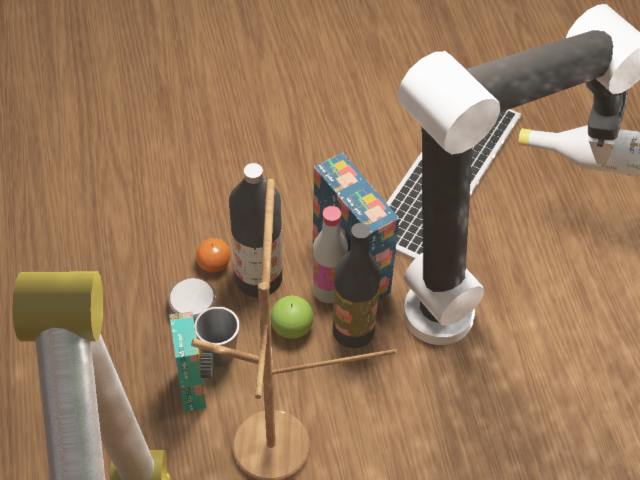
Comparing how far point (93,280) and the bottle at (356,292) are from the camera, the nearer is point (93,280).
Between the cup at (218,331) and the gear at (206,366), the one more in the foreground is the gear.
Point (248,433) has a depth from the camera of 6.2 feet.
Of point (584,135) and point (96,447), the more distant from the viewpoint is point (584,135).
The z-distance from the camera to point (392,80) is 7.9 feet.
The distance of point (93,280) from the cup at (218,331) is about 2.8 feet.
